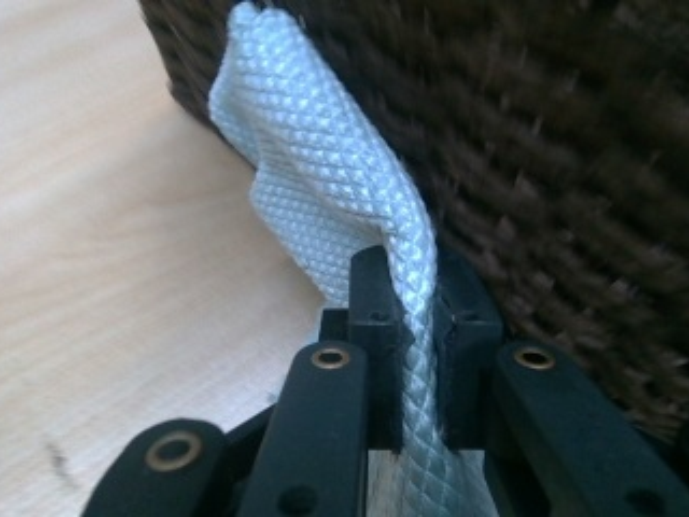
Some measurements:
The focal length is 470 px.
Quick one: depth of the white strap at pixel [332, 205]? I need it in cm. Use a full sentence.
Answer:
The white strap at pixel [332, 205] sits 9.9 cm from the camera.
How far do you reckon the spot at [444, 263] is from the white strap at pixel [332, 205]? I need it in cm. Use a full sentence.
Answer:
Measured point to point, the spot at [444, 263] and the white strap at pixel [332, 205] are 2.6 cm apart.
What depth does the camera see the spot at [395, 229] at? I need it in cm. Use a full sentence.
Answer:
The distance between the lens and the spot at [395, 229] is 9.2 cm.
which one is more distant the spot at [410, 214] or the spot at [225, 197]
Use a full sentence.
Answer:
Checking the spot at [410, 214] against the spot at [225, 197], the farther from the camera turns out to be the spot at [225, 197].
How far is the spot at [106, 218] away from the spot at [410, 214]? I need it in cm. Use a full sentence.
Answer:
The distance of the spot at [106, 218] from the spot at [410, 214] is about 13.1 cm.
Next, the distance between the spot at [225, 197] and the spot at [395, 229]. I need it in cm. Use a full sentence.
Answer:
The Euclidean distance from the spot at [225, 197] to the spot at [395, 229] measures 10.6 cm.
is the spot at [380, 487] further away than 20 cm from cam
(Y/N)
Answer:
N
